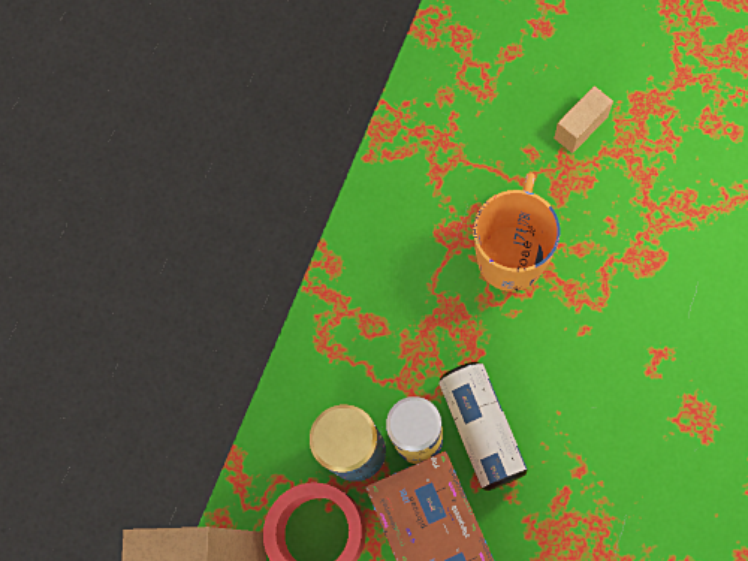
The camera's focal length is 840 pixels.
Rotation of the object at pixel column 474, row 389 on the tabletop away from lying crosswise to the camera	70°
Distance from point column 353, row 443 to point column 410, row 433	5.8 cm
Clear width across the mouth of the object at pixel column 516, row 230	8.7 cm
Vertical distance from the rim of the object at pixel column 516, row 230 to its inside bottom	8.4 cm
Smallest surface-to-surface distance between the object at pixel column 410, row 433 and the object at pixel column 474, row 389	1.7 cm
